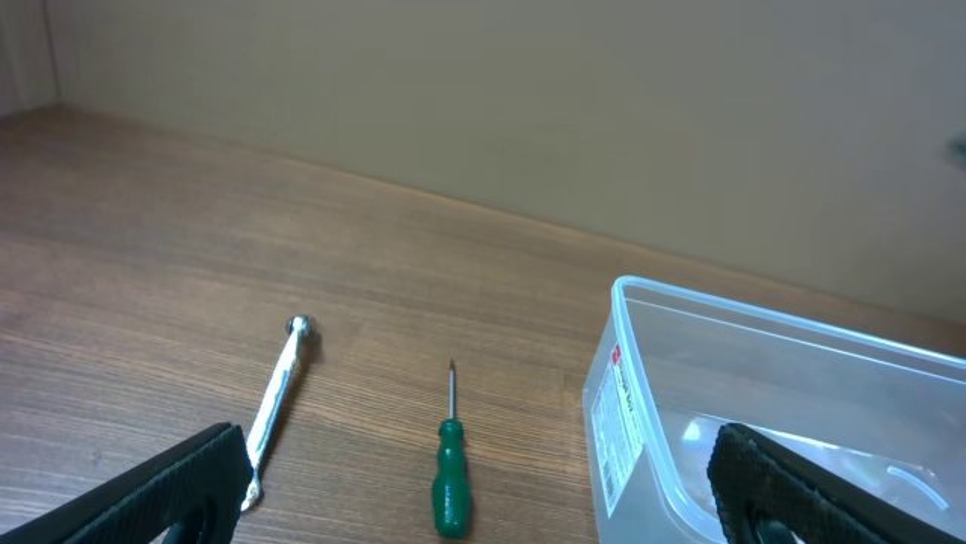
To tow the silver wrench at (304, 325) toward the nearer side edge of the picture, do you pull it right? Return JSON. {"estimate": "no"}
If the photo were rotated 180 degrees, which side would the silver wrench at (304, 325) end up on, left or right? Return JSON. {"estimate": "right"}
